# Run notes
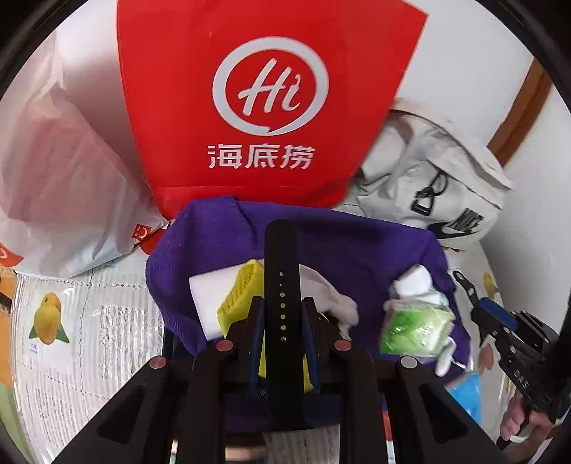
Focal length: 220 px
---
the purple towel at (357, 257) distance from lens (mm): 254
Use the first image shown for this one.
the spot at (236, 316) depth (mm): 129
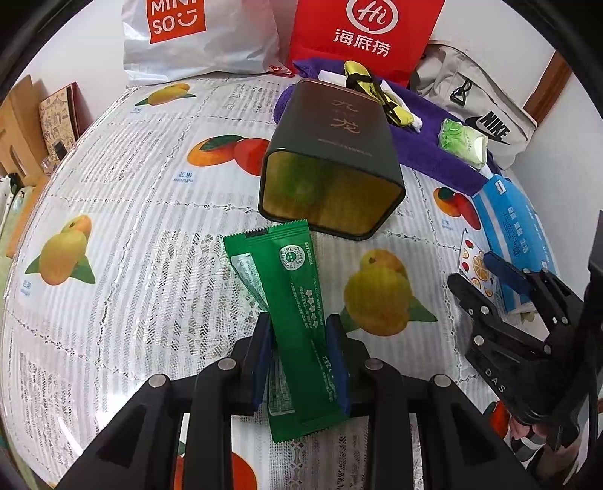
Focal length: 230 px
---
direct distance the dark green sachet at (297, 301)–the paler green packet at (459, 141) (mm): 314
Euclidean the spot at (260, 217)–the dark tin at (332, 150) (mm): 70
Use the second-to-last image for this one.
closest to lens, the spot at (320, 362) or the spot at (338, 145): spot at (320, 362)
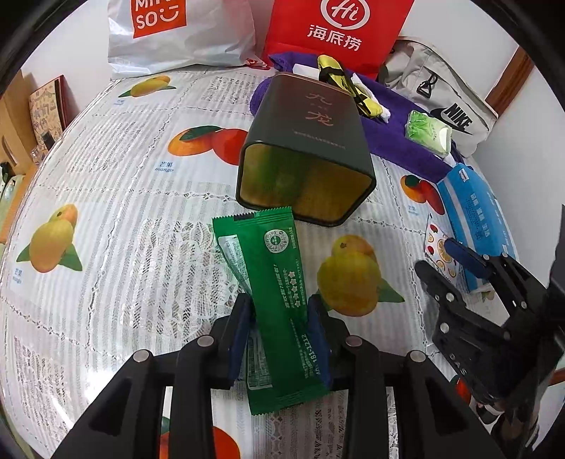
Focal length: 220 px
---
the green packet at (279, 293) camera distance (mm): 119
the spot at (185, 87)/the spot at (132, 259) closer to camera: spot at (132, 259)
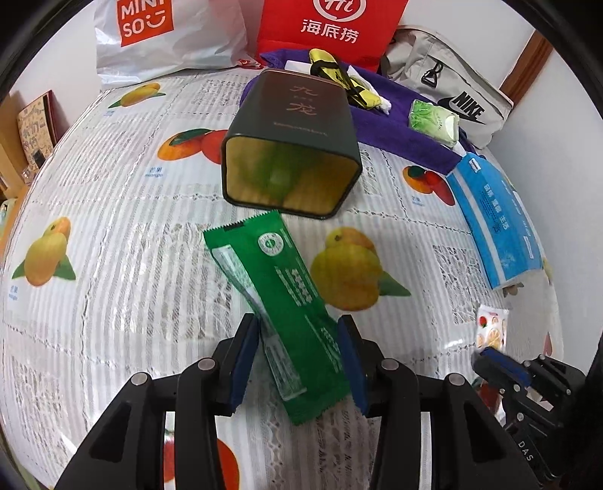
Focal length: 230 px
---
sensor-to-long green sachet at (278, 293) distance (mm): 123
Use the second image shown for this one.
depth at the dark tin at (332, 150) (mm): 109
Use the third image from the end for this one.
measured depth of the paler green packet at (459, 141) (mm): 231
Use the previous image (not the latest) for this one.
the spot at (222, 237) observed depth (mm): 133
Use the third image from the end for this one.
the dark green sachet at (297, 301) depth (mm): 123
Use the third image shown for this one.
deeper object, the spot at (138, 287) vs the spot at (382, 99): spot at (382, 99)
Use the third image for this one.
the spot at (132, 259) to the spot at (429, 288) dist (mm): 227
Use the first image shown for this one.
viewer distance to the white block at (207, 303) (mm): 161
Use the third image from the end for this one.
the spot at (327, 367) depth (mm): 109
